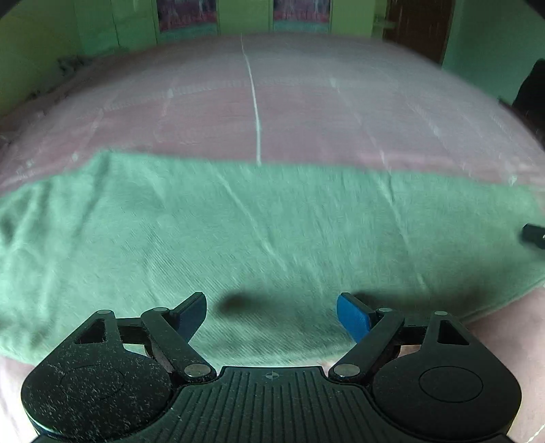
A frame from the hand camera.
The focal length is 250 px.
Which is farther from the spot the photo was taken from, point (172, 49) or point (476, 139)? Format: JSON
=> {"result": "point (172, 49)"}
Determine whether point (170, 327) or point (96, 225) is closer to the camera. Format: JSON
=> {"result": "point (170, 327)"}
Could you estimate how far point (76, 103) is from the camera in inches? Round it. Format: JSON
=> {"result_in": 19}
